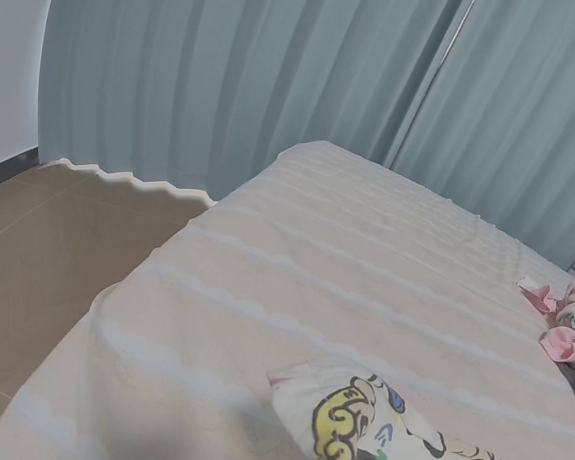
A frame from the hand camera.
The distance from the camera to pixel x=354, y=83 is 102.5 cm.
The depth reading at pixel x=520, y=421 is 17.0 cm.
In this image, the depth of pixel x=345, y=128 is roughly 110.1 cm.
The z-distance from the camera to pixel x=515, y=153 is 98.1 cm.
